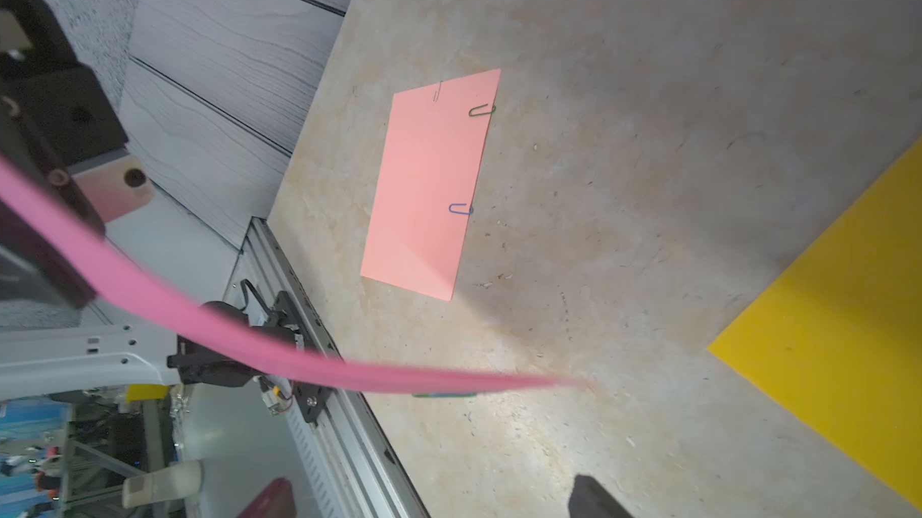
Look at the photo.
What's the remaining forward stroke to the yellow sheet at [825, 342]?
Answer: Something like 0.077 m.
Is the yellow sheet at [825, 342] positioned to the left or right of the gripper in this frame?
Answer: Should be right.
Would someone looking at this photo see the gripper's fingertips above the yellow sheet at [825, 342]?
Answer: No.
